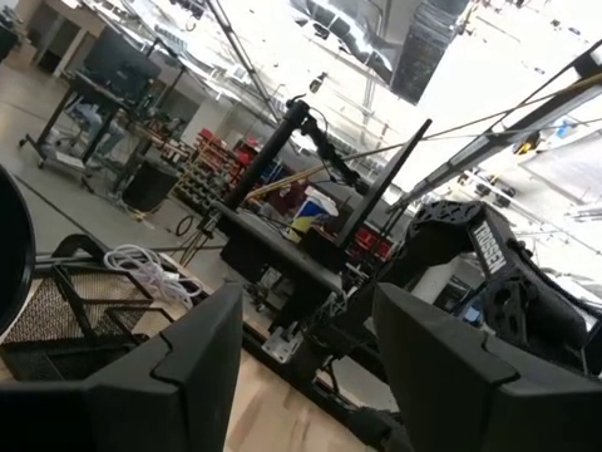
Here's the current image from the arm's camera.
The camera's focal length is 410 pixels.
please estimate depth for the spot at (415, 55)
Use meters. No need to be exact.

3.5

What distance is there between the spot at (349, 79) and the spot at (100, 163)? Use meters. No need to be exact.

2.8

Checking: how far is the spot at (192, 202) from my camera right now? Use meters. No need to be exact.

4.5

